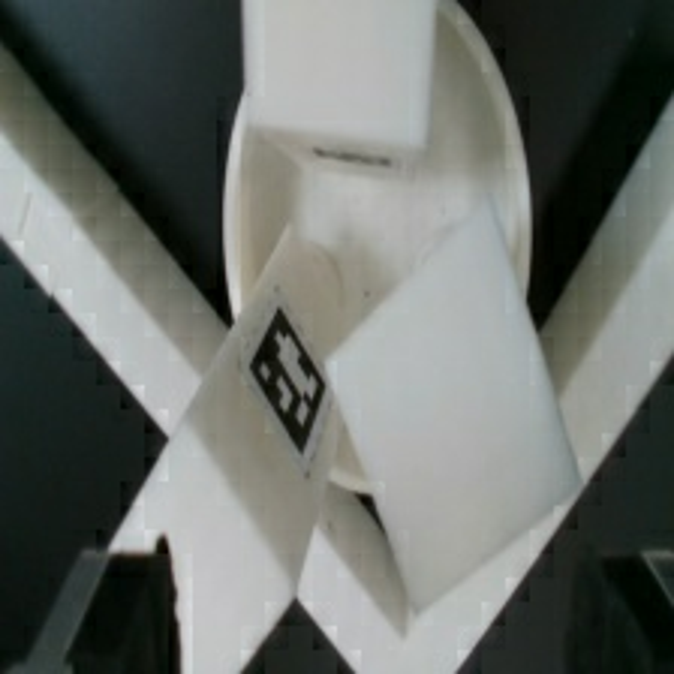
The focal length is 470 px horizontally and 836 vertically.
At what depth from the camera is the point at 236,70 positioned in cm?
18.1

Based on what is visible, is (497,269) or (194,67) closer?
(497,269)

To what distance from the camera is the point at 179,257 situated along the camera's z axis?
0.651 feet

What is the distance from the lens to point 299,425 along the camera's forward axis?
0.134 meters

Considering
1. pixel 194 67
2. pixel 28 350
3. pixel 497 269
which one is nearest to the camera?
pixel 497 269

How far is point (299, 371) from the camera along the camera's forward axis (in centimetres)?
14.0

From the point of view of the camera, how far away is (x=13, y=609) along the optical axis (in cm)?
25.0

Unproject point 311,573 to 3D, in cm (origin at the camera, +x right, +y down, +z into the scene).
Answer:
(-1.2, 5.3, 18.7)

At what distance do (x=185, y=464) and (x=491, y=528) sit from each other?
6.8 centimetres

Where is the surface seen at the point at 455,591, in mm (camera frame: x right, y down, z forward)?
(44, 56, 182)

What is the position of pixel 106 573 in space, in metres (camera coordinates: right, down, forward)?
(-0.036, 0.021, 0.072)

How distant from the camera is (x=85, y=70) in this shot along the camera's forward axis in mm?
187

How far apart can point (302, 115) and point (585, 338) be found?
0.115 meters

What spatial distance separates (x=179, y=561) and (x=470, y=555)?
69 millimetres

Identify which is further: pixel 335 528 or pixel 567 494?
pixel 335 528

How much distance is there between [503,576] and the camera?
17.7cm

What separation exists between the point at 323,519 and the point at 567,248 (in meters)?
0.110

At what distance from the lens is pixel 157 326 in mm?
173

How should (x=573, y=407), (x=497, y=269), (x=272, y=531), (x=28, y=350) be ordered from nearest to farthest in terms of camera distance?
1. (x=497, y=269)
2. (x=272, y=531)
3. (x=573, y=407)
4. (x=28, y=350)

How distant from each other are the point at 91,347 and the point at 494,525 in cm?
18.6

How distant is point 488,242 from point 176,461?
7.5cm

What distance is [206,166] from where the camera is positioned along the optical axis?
0.622 feet

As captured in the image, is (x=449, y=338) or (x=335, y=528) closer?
(x=449, y=338)
